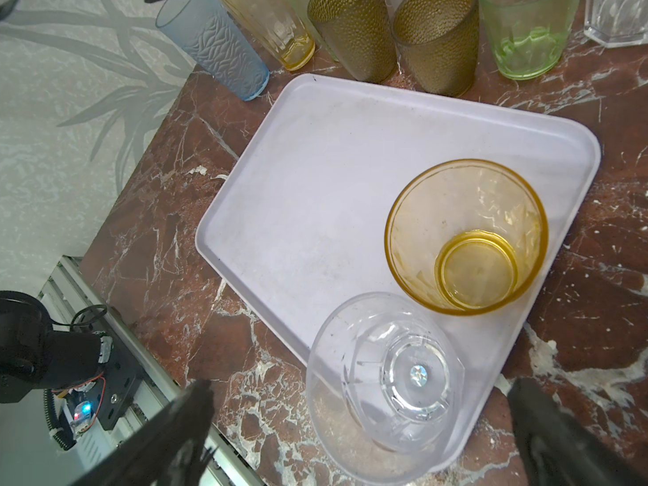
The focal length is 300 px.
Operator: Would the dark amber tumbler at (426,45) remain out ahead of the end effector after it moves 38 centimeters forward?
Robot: no
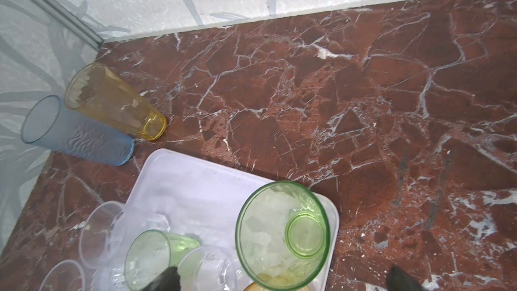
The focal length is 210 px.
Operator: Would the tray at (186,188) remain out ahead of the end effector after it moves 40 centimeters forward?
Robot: no
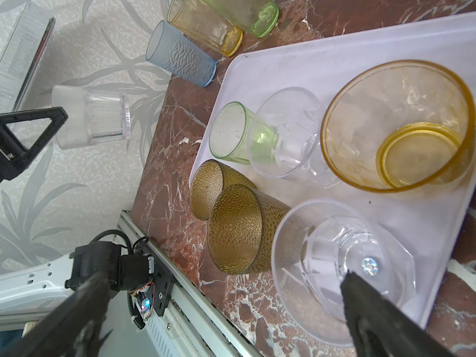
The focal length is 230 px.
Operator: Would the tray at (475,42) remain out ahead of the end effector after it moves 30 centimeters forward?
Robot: no
